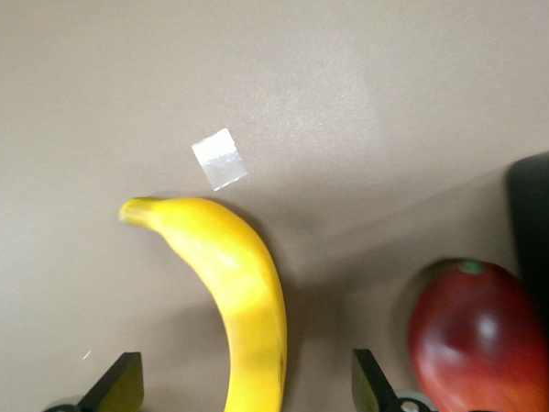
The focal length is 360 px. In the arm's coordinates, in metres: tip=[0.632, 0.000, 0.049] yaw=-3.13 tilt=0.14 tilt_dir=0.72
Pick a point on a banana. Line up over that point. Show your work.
Banana: pixel (242, 302)
Spot straight below the gripper: (256, 334)
Error right in the image ≈ -0.008 m
Error up in the image ≈ 0.018 m
Image right, in the arm's axes = (cos(yaw), sin(yaw)) = (cos(-3.13), sin(-3.13)) = (-1.000, -0.012)
Image up, in the arm's axes = (-sin(yaw), cos(yaw)) = (0.012, -1.000)
Move = error right × image right + error up × image up = -0.008 × (-1.000, -0.012) + 0.018 × (0.012, -1.000) = (0.008, -0.018) m
Target = tip + move = (0.632, 0.000) + (0.008, -0.018) = (0.640, -0.018) m
Distance to move = √(0.008² + (-0.018)²) = 0.01970 m
Already lined up (within 0.02 m)? 0.01970 < 0.02, so yes
